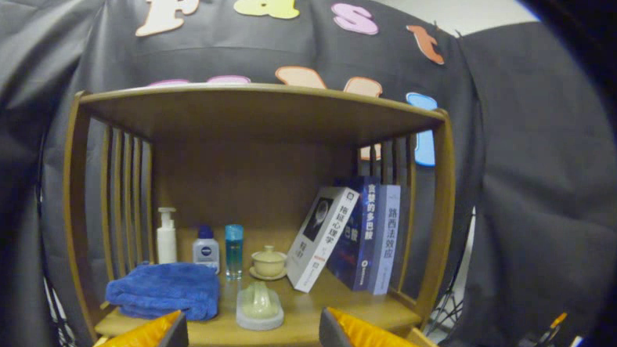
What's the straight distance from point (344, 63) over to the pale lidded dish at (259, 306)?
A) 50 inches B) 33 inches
B
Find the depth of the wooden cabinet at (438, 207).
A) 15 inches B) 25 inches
A
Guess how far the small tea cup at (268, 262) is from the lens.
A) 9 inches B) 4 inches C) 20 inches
C
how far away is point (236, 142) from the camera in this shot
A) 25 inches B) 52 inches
A
